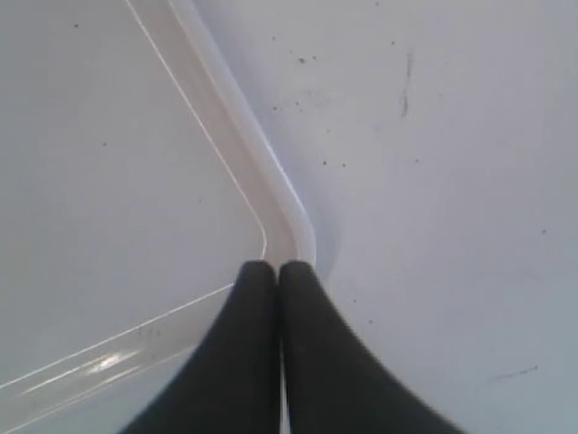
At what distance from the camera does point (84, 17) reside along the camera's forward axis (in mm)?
198

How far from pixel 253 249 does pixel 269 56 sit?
67 mm

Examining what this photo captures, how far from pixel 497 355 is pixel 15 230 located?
0.178 metres

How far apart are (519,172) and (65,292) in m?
0.165

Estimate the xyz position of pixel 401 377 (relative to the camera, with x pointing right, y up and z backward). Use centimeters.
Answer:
(4.0, -5.8, -22.8)

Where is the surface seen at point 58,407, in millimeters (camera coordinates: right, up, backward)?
(-88, -72, -236)

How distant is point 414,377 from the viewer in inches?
9.00

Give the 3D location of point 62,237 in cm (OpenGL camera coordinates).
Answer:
(-8.1, -0.7, -21.8)

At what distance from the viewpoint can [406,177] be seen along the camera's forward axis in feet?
0.689

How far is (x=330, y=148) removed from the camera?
208mm

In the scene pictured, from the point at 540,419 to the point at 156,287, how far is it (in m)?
0.146

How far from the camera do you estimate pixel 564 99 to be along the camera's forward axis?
0.201 metres

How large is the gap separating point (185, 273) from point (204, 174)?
37mm

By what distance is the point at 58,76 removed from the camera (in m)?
0.203

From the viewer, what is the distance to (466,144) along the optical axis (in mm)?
206

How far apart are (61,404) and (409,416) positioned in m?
0.194

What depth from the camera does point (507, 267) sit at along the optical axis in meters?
0.216

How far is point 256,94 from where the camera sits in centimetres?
20.5
